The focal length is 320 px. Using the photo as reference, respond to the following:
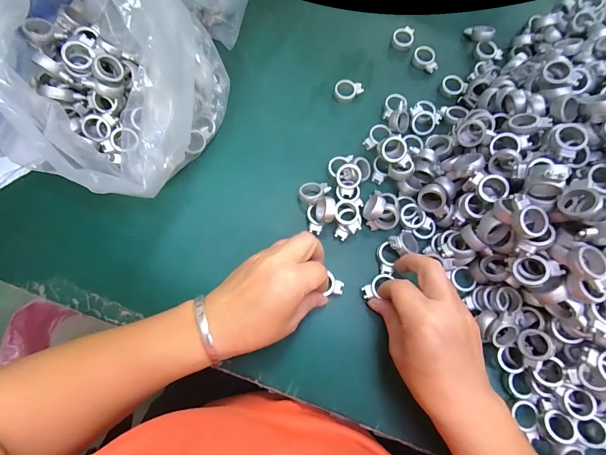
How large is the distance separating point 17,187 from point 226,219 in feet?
0.737

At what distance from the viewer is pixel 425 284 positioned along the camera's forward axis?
0.869 feet

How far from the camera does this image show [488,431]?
23.1cm

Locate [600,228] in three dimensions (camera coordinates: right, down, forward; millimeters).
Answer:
(219, 1, 235)

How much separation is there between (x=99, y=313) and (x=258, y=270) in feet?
0.576

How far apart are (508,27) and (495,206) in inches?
12.50

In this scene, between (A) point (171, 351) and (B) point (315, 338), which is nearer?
(A) point (171, 351)

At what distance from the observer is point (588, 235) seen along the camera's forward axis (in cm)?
23.7

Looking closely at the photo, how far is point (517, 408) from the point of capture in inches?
11.26

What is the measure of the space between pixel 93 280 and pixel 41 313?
1.187ft

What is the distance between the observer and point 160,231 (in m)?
0.331

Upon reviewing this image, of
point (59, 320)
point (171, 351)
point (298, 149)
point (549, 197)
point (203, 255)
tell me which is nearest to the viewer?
point (171, 351)

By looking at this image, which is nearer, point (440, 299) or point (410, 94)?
point (440, 299)

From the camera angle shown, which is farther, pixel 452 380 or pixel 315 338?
pixel 315 338

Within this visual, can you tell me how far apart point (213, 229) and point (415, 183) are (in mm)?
220

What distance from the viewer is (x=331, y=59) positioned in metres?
0.399

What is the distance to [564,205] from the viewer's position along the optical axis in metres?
0.254

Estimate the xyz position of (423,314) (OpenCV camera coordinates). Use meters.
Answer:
(0.092, 0.066, 0.243)

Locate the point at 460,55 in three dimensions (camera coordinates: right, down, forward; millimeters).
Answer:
(200, -217, 403)

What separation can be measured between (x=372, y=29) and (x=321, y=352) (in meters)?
0.392

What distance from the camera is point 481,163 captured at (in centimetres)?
29.7

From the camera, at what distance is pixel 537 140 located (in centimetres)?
30.8

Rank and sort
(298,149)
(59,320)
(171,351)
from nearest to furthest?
(171,351), (298,149), (59,320)
